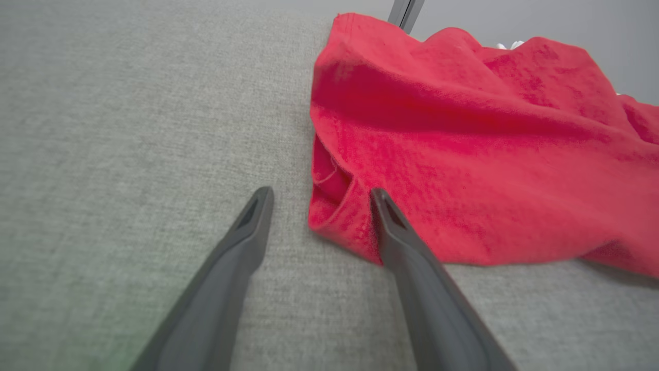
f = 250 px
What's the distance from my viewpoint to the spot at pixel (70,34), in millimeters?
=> 148 mm
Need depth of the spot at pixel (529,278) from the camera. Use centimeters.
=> 9.9 cm
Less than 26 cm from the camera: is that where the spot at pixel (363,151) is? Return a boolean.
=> True
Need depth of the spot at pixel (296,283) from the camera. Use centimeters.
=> 8.1 cm
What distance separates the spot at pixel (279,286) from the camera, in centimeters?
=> 8.0 cm
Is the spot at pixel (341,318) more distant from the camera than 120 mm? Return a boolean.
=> False
